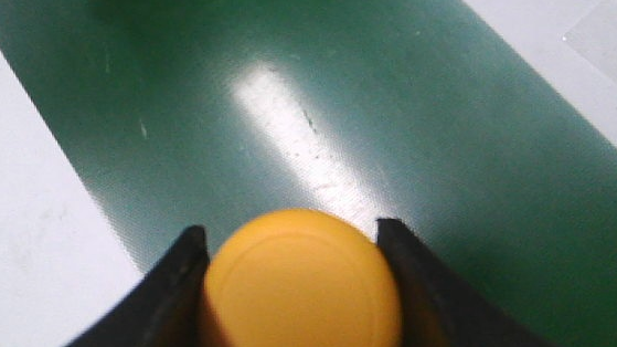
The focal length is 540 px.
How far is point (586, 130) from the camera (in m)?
0.173
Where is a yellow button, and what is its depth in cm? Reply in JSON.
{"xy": [299, 318], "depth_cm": 9.3}
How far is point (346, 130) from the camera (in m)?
0.189
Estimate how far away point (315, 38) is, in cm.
20.0
